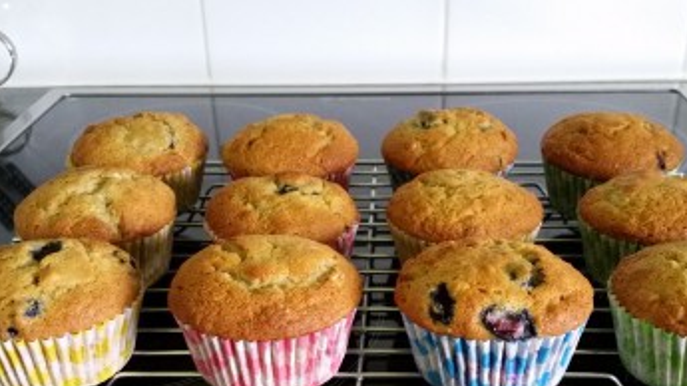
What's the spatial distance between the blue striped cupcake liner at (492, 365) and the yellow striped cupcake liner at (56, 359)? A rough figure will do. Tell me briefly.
roughly 16cm
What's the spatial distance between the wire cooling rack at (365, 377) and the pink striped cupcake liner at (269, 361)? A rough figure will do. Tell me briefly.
roughly 4cm
